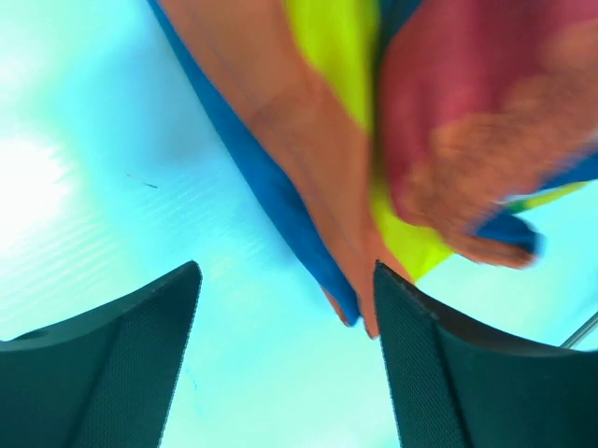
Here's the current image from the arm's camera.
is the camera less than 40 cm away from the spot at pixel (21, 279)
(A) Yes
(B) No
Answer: (A) Yes
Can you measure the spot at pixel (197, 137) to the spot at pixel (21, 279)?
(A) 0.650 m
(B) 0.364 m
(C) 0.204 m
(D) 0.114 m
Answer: (D) 0.114 m
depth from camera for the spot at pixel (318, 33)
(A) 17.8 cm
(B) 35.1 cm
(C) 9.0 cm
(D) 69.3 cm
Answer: (A) 17.8 cm
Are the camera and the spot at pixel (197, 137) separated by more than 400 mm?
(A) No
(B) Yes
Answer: (A) No
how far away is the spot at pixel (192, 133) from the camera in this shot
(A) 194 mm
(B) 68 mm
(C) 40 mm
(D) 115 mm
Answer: (A) 194 mm
